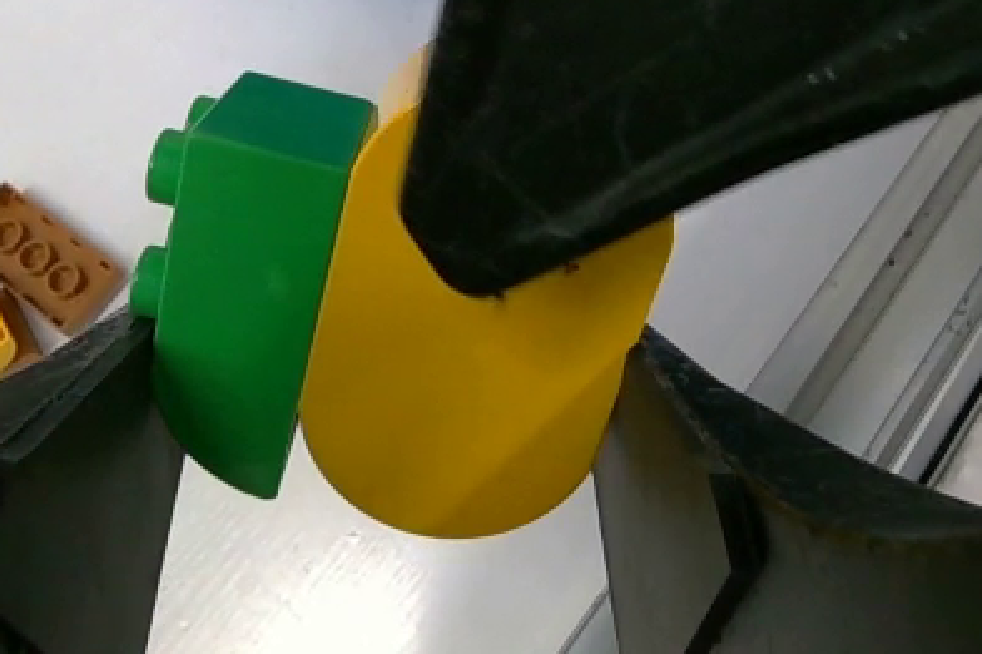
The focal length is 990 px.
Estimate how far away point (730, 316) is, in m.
0.355
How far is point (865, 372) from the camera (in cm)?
35.0
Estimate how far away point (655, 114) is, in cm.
7.9
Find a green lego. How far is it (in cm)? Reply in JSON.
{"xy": [254, 184], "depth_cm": 11.4}
